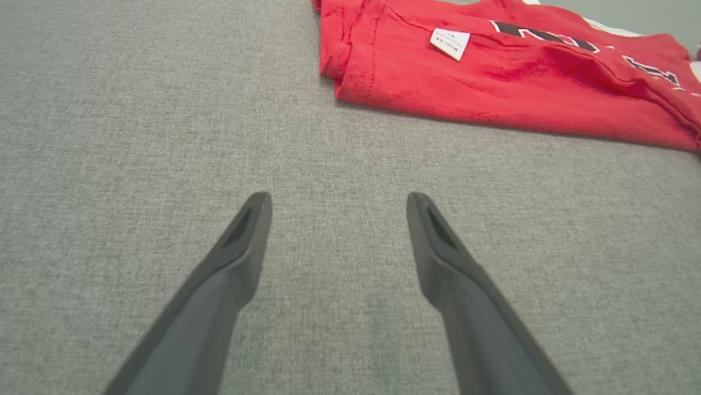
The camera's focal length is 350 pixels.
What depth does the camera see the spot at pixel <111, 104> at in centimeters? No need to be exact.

The camera is 17 cm from the spot at pixel <111, 104>.

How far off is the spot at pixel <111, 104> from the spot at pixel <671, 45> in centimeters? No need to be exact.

Looks like 54 cm.

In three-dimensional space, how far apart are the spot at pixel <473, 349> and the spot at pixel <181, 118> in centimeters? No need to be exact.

I get 17 cm.

